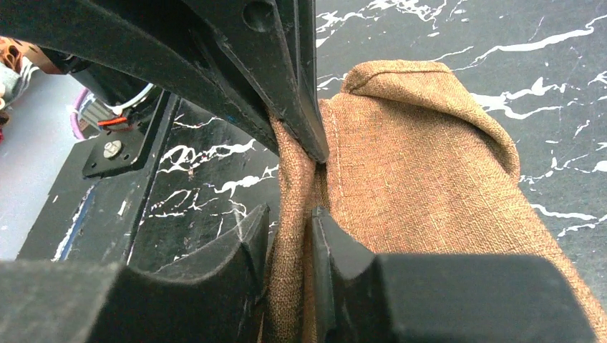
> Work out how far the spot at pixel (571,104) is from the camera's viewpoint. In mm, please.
Close to 165 millimeters.
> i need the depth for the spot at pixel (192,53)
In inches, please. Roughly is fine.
The spot at pixel (192,53) sits about 4 inches away.
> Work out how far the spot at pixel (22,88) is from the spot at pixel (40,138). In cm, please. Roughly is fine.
Approximately 17 centimeters.
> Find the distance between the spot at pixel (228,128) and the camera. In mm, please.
About 255 millimeters.
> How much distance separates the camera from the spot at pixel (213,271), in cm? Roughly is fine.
Looks like 7 centimeters.
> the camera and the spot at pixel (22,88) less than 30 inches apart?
Yes
